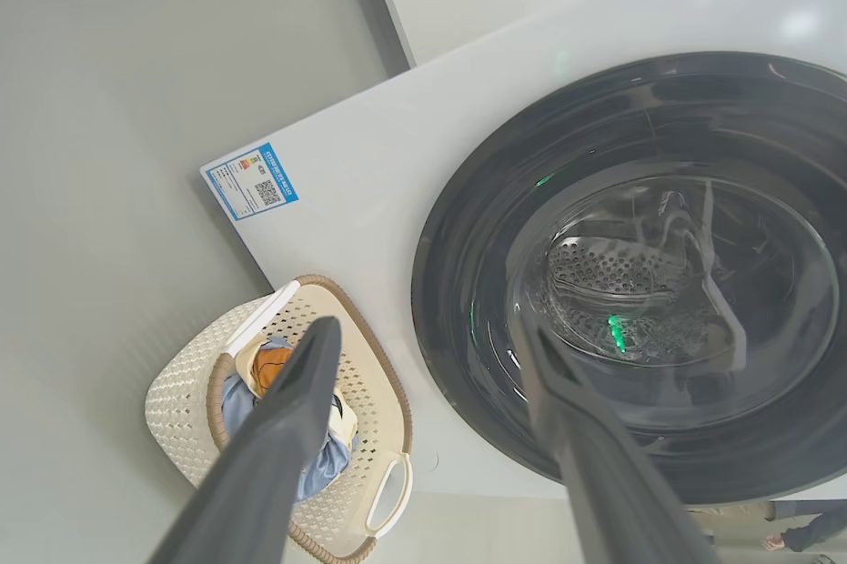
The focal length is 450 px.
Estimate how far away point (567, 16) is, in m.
0.339
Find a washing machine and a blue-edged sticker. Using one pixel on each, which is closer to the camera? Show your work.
Washing machine: at (690, 159), depth ≈ 36.4 cm
Blue-edged sticker: at (249, 179), depth ≈ 50.0 cm
Compare the depths: 36.4 < 50.0
Closer to the camera: washing machine
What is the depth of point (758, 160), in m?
0.346
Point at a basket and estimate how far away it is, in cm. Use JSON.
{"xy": [330, 529], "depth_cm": 50.1}
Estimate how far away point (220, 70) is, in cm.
61.9
